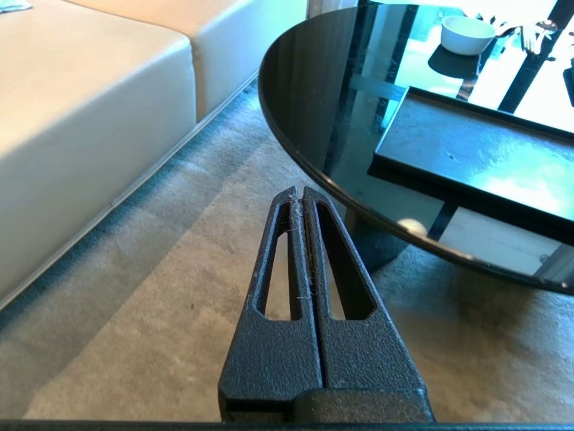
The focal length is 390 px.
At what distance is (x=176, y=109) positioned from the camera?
1.04 metres

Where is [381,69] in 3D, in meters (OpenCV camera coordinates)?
(0.200, -0.309, 0.848)

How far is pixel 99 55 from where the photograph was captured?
0.83 metres

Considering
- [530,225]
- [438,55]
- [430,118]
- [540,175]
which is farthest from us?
[438,55]

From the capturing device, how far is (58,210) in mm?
763

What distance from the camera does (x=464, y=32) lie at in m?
0.97

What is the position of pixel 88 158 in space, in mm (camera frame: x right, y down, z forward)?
(-406, -115, 784)

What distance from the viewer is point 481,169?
0.62m

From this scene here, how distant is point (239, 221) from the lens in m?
1.11

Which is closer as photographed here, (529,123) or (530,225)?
(530,225)

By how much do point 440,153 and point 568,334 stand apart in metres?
0.64

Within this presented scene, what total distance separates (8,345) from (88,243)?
11.81 inches

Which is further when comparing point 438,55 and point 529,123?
point 438,55

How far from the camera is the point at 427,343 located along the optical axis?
35.42 inches

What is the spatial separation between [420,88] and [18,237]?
80.2 centimetres

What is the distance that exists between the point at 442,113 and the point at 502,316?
0.55 meters

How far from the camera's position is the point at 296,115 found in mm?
695

